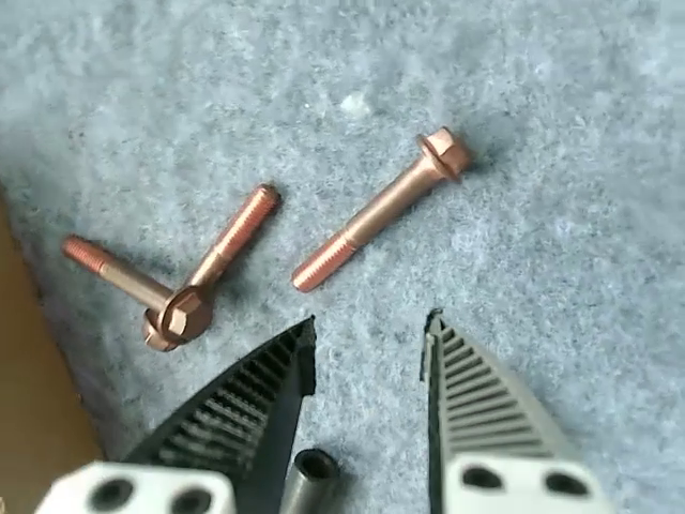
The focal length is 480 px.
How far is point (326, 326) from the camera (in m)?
0.182
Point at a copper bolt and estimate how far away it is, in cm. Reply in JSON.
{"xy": [445, 157], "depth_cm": 14.8}
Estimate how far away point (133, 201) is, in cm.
19.4
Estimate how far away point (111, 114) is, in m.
0.190
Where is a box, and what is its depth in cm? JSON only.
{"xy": [48, 439], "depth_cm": 19.5}
